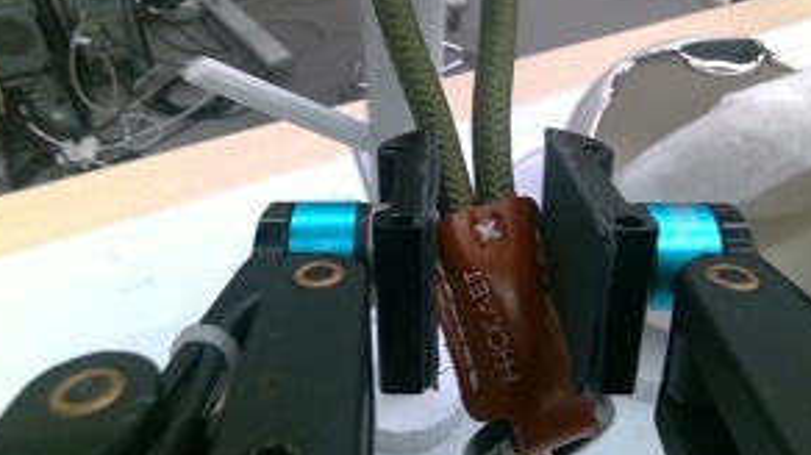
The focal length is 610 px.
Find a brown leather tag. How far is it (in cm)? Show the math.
Position in the image: (498, 323)
Edge pixels: (472, 210), (542, 449)
Span in the image = sqrt((542 - 472)^2 + (449 - 210)^2) = 249 px
True span ≈ 3.9 cm
Depth = focal length * true span / span in the image = 610 * 3.9 / 249 = 9.6 cm
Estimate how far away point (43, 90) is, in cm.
124.2
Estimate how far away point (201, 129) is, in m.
1.419
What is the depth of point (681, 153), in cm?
19.7
